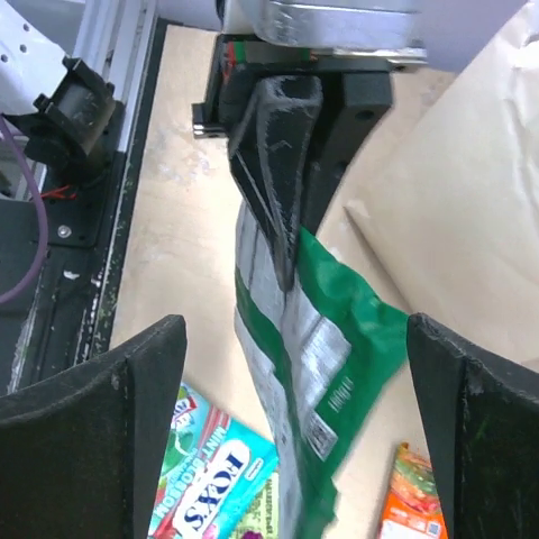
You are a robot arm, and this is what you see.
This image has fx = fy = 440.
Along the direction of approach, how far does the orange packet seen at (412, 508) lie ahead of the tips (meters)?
0.013 meters.

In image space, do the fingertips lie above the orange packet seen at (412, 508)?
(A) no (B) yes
(B)

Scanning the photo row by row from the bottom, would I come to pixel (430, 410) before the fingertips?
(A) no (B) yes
(B)

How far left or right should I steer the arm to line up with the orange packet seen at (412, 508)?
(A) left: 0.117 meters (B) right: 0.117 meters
(B)

